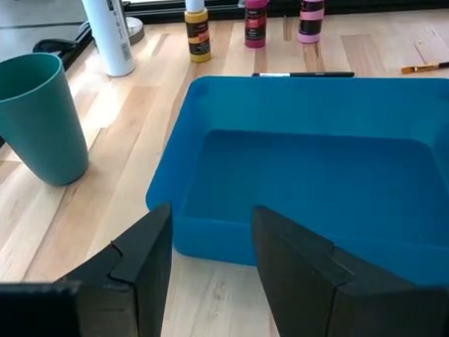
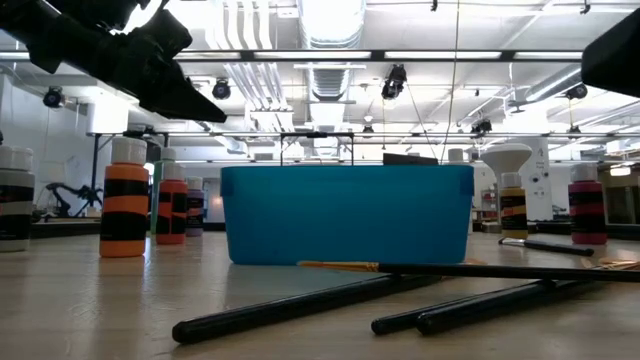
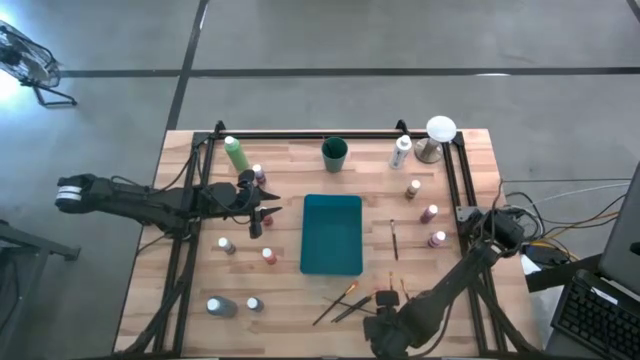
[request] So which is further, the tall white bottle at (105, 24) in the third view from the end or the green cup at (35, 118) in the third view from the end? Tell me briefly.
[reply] The tall white bottle is farther.
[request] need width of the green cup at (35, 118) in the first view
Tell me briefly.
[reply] About 7.6 cm, judging by the image.
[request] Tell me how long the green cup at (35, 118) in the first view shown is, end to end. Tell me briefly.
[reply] Looks like 13.4 cm.
